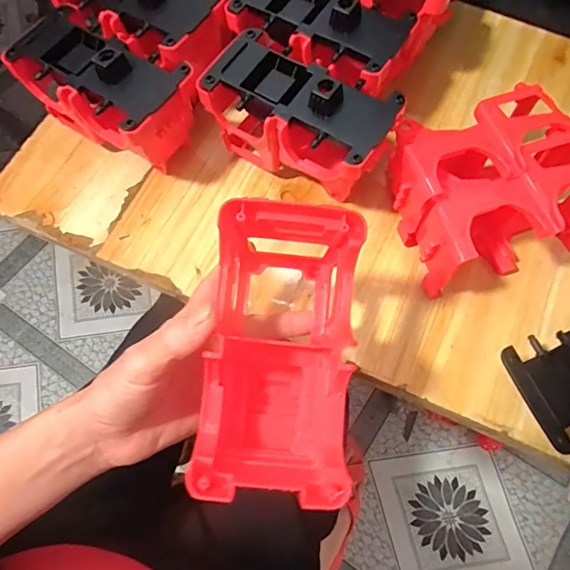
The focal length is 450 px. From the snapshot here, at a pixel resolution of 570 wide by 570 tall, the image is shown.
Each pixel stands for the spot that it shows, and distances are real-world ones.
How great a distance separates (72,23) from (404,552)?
88.6cm

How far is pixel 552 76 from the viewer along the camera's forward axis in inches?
18.38

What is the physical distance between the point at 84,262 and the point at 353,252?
87.8 centimetres

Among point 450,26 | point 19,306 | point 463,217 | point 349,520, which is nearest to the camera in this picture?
point 463,217

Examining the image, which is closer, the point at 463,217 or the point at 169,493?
the point at 463,217

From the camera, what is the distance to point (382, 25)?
0.379 metres

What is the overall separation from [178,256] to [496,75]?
1.233 ft

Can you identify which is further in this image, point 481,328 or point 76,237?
point 76,237

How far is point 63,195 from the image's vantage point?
430mm

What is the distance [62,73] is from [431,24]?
1.049 ft

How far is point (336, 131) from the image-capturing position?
35.1 centimetres

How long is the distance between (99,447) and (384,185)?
1.053 feet

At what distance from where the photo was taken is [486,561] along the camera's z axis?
777 millimetres

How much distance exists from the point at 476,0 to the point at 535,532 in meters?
0.838

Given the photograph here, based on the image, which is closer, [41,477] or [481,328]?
[41,477]

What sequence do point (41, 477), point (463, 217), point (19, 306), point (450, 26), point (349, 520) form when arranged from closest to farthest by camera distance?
point (41, 477)
point (463, 217)
point (450, 26)
point (349, 520)
point (19, 306)

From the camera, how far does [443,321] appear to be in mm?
373

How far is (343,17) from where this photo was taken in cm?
36.4

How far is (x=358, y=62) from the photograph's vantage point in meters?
0.369

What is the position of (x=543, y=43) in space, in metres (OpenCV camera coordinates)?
(0.279, -0.260, 0.484)

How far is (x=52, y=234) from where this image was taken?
1.347 feet

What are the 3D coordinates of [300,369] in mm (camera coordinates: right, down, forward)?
(10, 54, 286)

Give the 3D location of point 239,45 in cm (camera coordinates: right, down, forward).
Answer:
(-3.7, -19.8, 37.0)
